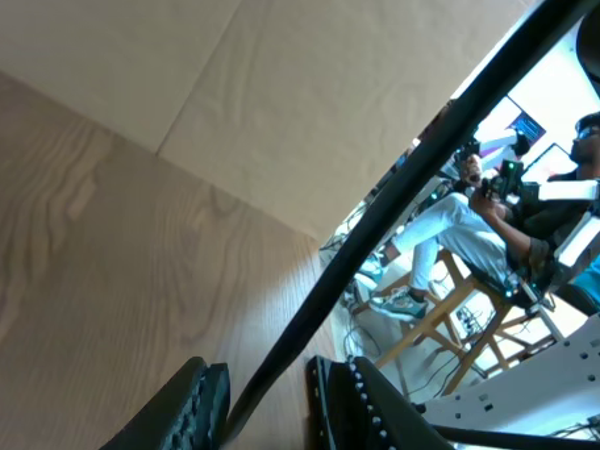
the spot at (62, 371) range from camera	41.6 centimetres
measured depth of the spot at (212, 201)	82.7 centimetres
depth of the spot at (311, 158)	85.5 centimetres
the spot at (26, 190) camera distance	55.9 centimetres
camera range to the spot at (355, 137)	84.0 centimetres
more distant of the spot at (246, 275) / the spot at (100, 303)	the spot at (246, 275)
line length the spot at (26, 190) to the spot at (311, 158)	49.8 centimetres
